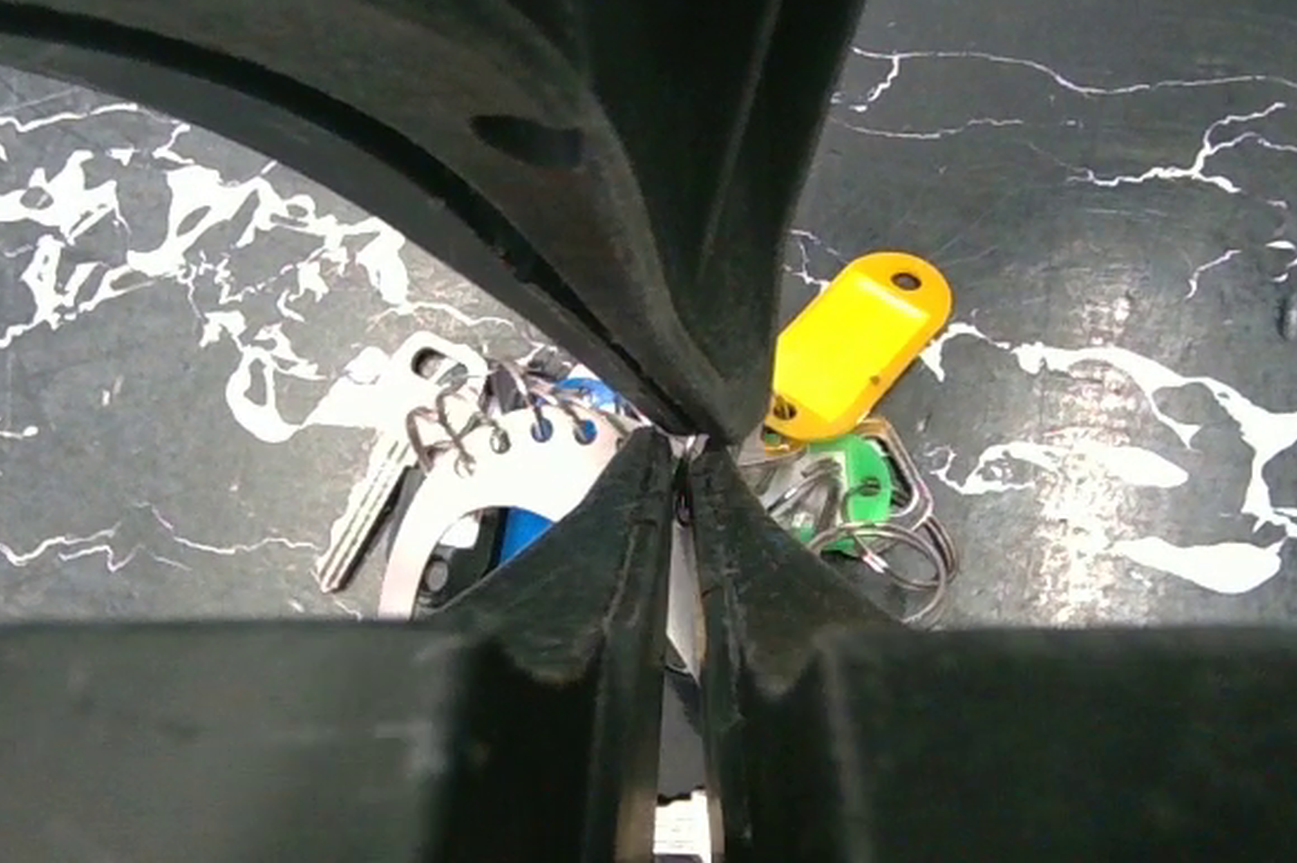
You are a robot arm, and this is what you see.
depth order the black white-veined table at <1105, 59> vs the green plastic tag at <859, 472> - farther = black white-veined table
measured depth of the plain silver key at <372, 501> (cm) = 18.7
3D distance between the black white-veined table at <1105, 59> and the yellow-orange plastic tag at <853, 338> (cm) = 8.5
